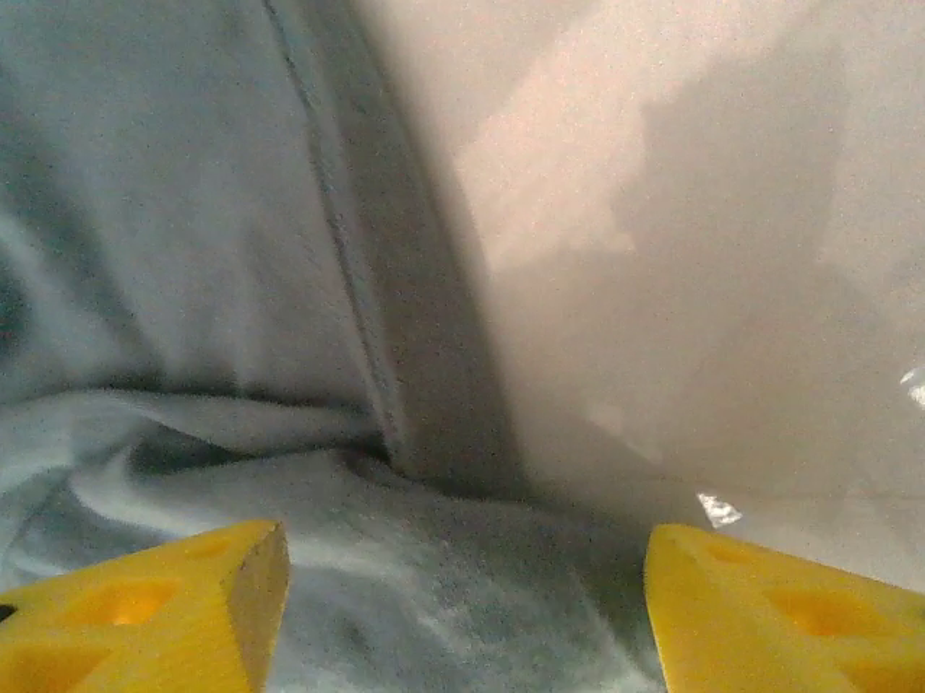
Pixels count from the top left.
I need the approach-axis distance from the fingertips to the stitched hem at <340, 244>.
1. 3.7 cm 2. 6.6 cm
1
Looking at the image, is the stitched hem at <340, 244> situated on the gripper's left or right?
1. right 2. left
2
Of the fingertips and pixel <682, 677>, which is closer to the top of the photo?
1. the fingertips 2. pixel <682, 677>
1
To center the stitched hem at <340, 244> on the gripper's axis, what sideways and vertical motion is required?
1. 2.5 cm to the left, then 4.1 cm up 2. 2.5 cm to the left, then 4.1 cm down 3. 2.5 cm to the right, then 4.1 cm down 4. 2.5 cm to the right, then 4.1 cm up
1
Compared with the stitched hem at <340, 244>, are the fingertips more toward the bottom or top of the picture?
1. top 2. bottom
2
